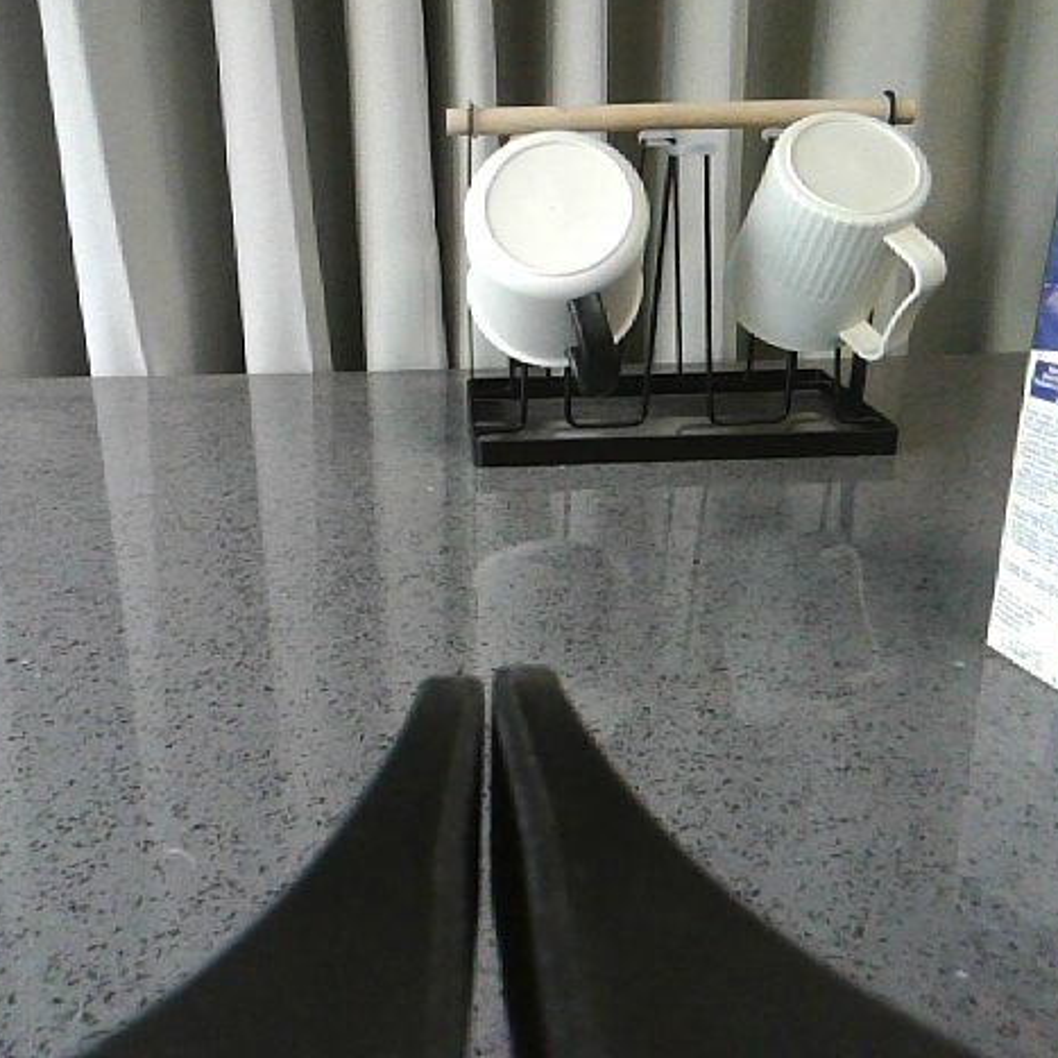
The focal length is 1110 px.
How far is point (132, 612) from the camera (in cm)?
42.9
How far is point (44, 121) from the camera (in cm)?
75.3
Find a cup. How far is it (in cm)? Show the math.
Location: (830, 229)
Opposite edges: (802, 349), (891, 129)
Size in pixels = √((891 - 802)² + (349 - 129)²) = 237 px
Real size ≈ 11.5 cm
Distance from the camera = focal length × real size / size in pixels = 1110 × 11.5 / 237 = 53.9 cm
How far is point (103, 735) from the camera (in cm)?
35.0
